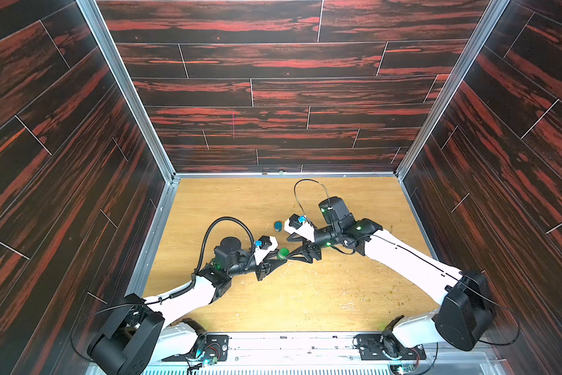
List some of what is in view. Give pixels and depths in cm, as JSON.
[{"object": "front aluminium rail", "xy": [249, 353], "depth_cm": 74.9}]
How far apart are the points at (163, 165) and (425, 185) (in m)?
1.215
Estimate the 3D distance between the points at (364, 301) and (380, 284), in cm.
9.5
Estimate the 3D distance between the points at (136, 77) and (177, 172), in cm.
50.3
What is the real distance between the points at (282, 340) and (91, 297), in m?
0.607
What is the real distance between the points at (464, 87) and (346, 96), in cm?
40.0
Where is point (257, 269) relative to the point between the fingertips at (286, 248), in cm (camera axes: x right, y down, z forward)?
-8.9, 5.5, -3.5
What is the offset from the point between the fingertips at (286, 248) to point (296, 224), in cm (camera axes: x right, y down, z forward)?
2.1, -8.6, -10.8
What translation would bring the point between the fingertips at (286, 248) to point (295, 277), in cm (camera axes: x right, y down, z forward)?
4.1, 13.7, 14.4
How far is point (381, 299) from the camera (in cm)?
85.3
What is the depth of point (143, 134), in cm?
102.3
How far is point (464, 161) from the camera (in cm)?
83.5
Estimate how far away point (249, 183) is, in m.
1.201
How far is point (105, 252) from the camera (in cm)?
80.4
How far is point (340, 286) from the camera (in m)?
0.878
